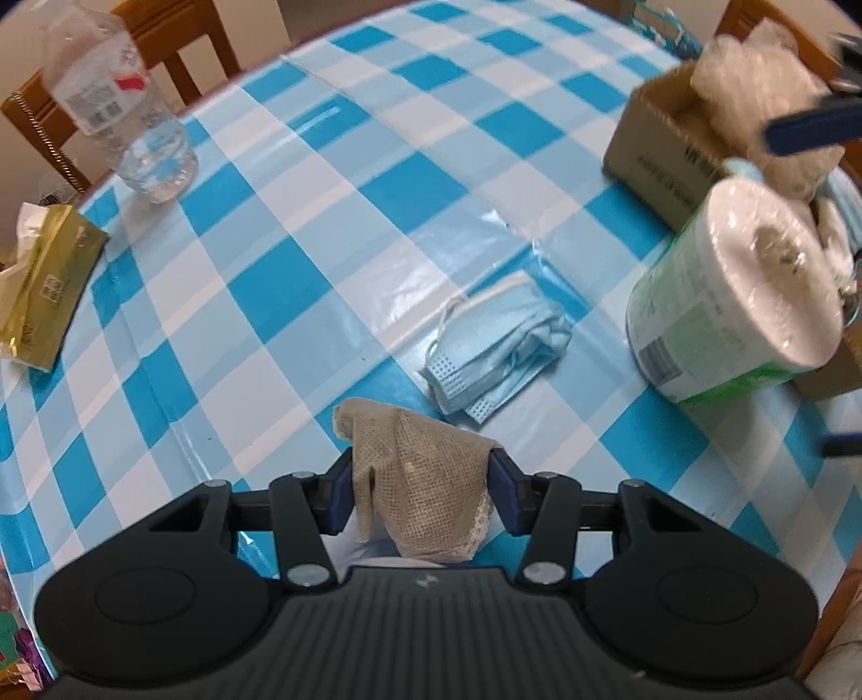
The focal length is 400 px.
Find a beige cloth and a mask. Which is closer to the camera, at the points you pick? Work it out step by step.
Beige cloth: pixel (420, 472), depth ≈ 13.2 cm
Mask: pixel (498, 338), depth ≈ 18.9 cm
Depths: 13.2 < 18.9
Closer to the camera: beige cloth
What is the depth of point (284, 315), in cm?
23.1
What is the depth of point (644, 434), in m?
0.202
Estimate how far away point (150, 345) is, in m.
0.230
